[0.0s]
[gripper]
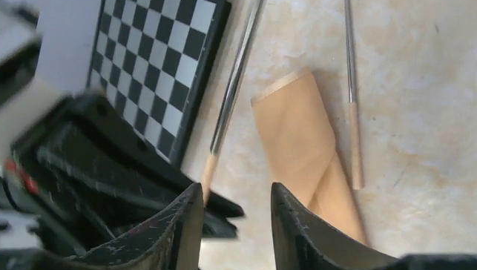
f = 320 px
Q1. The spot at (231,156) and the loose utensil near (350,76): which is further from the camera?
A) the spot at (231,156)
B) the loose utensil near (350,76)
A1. A) the spot at (231,156)

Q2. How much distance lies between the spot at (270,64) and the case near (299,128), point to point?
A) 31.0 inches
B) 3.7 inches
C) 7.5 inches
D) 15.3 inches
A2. B) 3.7 inches

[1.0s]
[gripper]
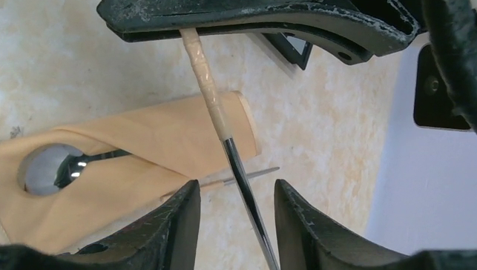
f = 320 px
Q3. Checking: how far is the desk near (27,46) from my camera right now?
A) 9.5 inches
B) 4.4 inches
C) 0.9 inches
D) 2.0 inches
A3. A) 9.5 inches

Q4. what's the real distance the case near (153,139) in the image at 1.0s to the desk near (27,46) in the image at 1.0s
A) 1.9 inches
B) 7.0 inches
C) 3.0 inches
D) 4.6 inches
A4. D) 4.6 inches

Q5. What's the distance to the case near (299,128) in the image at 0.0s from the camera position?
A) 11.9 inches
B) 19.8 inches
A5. A) 11.9 inches

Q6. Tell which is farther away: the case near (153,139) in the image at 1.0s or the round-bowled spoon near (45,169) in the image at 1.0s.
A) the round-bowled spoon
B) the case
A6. B) the case

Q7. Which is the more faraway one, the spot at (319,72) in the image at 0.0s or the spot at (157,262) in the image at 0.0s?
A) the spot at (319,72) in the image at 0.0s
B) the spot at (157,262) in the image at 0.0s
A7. A) the spot at (319,72) in the image at 0.0s

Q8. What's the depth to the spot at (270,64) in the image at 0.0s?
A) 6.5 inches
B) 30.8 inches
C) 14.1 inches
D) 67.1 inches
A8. C) 14.1 inches

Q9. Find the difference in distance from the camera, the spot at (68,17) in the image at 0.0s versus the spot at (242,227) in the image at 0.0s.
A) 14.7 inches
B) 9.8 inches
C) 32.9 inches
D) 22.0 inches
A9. B) 9.8 inches

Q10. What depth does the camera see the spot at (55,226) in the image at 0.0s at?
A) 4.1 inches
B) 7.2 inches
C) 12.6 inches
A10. B) 7.2 inches

